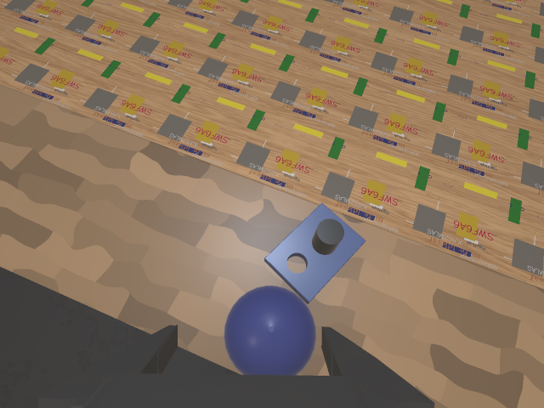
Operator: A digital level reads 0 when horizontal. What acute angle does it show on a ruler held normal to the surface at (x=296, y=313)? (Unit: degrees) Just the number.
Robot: 52
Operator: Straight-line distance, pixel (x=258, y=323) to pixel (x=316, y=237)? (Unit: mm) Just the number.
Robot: 75
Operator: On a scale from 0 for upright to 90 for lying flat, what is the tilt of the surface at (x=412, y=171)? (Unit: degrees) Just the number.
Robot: 90
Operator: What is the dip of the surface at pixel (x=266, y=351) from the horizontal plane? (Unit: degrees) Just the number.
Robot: 23
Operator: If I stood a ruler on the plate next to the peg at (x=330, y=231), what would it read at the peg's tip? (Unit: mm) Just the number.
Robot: 26
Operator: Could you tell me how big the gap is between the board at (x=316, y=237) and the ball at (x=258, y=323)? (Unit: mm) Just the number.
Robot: 11
